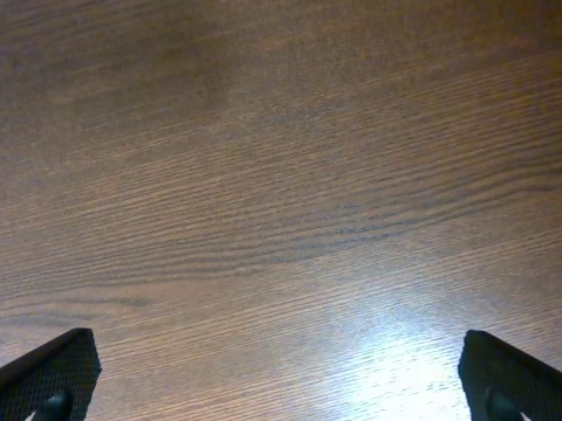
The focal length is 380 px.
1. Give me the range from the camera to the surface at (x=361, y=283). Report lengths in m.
It's roughly 0.244 m from the lens.
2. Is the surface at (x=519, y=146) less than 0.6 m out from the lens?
yes
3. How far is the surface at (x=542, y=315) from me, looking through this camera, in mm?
The depth is 249 mm.
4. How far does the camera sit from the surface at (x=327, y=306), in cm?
It's 24.4 cm away.
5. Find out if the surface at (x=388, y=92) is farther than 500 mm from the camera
no
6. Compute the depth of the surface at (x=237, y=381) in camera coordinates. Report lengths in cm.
It's roughly 24.6 cm from the lens.
